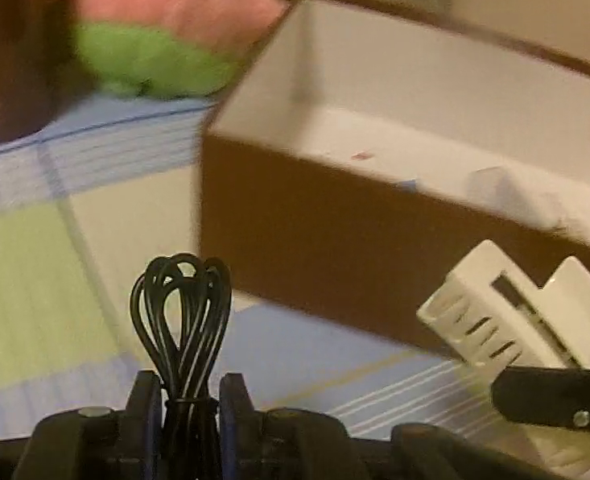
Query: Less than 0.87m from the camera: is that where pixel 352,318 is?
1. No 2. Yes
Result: 2
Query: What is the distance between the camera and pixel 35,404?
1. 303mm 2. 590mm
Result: 1
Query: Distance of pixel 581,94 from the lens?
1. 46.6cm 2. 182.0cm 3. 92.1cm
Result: 1
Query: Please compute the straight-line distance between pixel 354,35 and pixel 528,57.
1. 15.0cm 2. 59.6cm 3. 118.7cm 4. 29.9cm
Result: 1
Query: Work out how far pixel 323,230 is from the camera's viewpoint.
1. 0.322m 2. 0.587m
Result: 1
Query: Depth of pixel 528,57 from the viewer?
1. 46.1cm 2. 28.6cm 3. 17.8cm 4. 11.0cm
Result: 1
